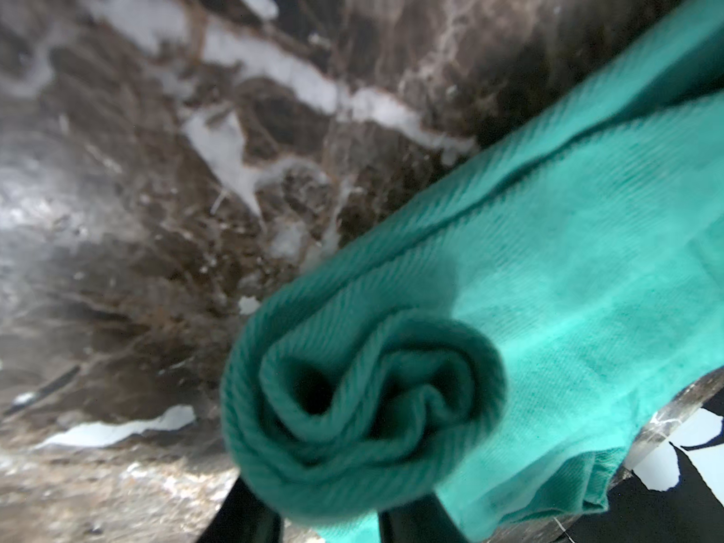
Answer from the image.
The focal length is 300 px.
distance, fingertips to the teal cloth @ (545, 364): 8 cm
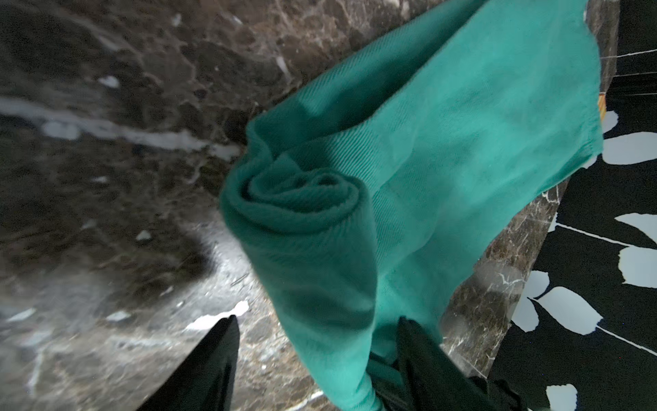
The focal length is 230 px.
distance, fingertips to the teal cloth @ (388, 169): 8 cm
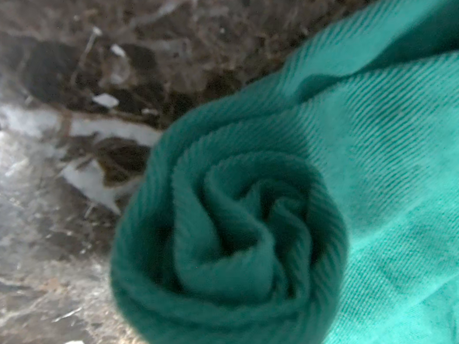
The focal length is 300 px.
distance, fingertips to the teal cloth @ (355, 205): 5 cm
